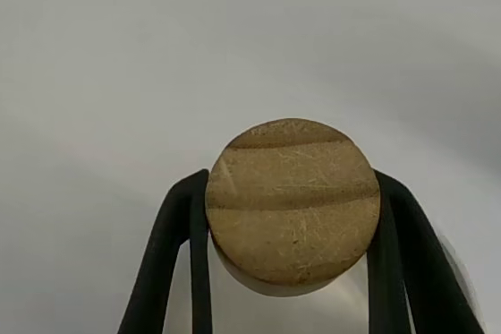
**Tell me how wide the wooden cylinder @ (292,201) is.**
0.036 m

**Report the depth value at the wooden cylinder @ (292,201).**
0.122 m

